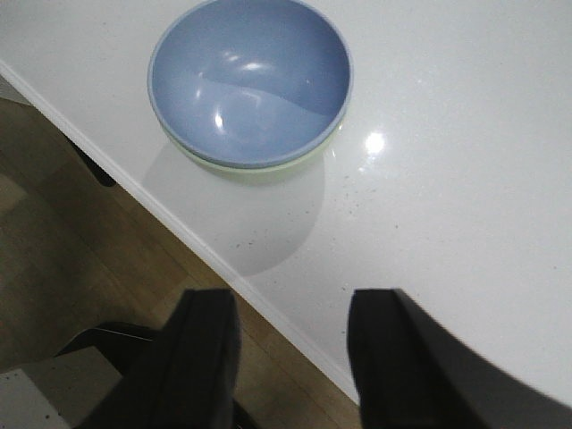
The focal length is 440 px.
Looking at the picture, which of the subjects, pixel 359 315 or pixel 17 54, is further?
pixel 17 54

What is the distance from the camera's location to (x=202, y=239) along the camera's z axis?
0.32 metres

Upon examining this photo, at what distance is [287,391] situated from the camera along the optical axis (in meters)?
1.00

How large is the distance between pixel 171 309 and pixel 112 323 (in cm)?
14.1

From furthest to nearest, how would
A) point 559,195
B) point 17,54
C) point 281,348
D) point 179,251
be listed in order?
point 179,251
point 281,348
point 17,54
point 559,195

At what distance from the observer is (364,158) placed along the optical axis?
342 millimetres

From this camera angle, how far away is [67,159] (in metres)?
1.30

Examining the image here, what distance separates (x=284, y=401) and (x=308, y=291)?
79.5 centimetres

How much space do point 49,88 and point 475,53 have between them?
0.36 meters

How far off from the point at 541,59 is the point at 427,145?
0.449ft

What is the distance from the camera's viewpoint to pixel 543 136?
13.70 inches

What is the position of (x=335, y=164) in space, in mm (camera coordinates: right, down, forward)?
(41, -30, 340)

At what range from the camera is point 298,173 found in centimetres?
33.8

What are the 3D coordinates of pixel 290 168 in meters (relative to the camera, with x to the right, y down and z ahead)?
(0.005, -0.023, 0.288)

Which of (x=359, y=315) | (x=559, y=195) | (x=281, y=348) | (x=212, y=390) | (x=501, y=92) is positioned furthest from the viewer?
(x=281, y=348)

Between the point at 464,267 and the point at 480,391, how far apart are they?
255 millimetres

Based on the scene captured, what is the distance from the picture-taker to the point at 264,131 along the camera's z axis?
13.27 inches

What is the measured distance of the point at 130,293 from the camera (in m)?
1.14

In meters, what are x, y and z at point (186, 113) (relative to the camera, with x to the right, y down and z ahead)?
(-0.070, -0.066, 0.318)

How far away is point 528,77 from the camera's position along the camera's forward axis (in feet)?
1.22

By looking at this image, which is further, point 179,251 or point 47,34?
point 179,251

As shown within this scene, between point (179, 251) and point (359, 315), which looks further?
point (179, 251)

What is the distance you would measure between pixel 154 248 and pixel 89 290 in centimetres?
18.9
